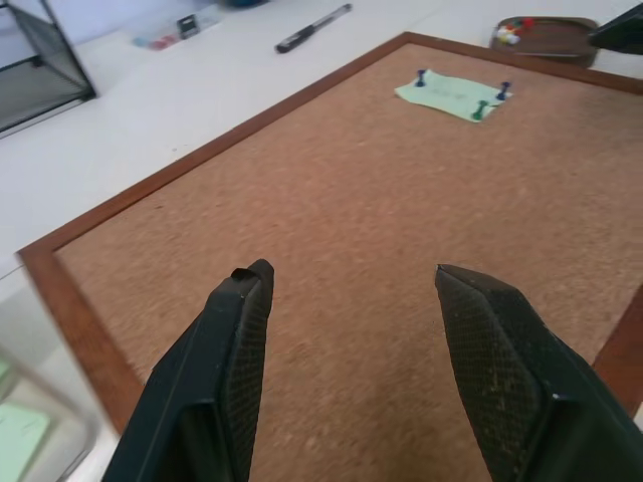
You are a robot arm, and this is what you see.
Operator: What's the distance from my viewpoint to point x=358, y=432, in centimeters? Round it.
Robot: 15 cm
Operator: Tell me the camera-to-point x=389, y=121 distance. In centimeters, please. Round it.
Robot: 30 cm
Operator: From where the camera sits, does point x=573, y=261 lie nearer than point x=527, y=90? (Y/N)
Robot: Y
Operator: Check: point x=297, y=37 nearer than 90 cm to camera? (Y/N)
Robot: Y
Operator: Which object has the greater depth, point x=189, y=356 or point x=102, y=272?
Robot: point x=102, y=272
